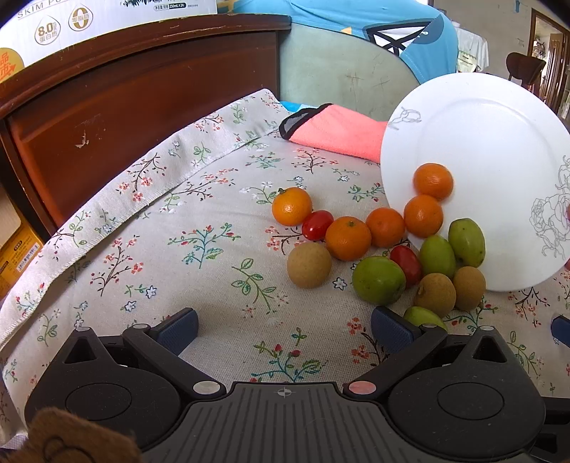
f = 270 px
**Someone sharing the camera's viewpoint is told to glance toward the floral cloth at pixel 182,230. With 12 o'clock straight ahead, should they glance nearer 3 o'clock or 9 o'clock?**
9 o'clock

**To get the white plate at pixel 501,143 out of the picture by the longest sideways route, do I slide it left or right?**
left

